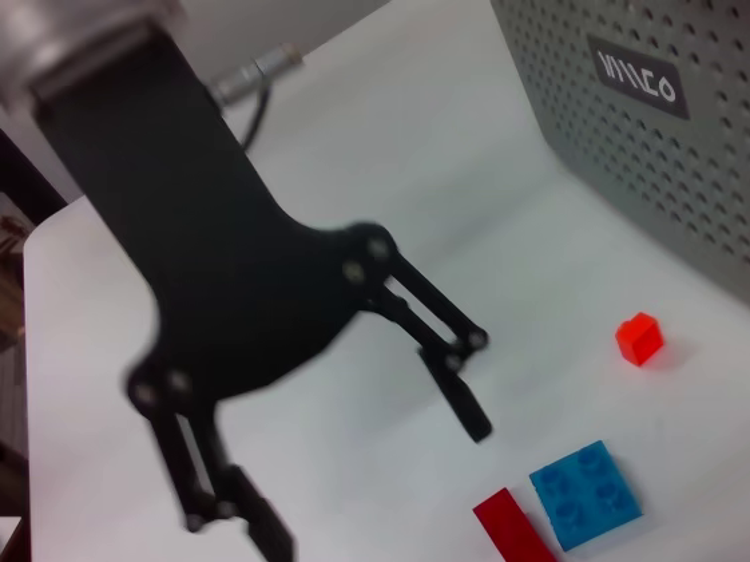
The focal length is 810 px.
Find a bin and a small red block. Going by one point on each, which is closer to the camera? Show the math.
Bin: pixel (749, 161), depth ~ 26.4 cm
Small red block: pixel (641, 339), depth ~ 33.2 cm
Depths: 26.4 < 33.2
Closer: bin
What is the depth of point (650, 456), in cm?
31.0
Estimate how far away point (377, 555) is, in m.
0.330
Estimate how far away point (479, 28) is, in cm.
59.9
